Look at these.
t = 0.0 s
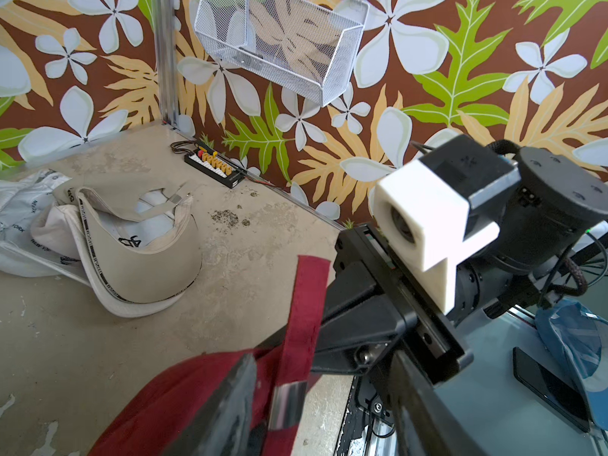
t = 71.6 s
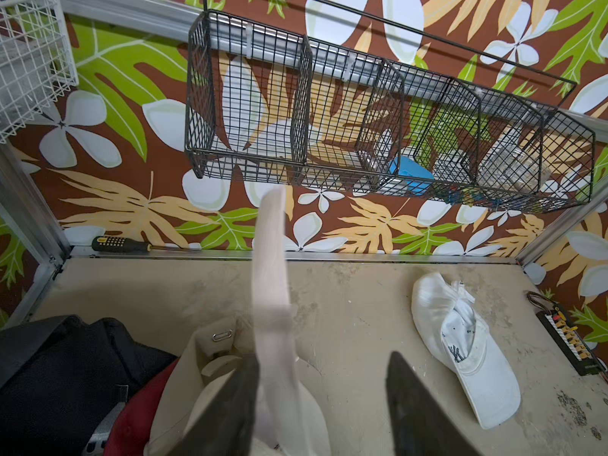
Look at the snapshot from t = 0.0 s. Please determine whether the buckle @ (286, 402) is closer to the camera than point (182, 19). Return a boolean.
True

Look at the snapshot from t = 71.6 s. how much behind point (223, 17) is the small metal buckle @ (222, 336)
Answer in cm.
5.5 cm

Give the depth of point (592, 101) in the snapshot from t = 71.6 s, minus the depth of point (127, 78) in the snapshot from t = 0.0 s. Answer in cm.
-22.7 cm

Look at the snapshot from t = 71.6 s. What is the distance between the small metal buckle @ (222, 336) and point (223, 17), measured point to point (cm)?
35.3 cm

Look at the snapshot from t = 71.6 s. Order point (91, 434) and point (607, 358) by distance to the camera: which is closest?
Point (91, 434)

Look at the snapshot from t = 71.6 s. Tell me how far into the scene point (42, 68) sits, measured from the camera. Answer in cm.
26.3 cm

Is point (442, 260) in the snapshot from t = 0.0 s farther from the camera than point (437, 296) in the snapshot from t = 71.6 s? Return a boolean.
False

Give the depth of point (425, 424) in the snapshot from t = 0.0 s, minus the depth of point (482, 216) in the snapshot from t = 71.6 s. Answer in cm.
-56.2 cm

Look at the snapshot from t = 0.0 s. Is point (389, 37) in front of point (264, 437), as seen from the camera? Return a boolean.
False

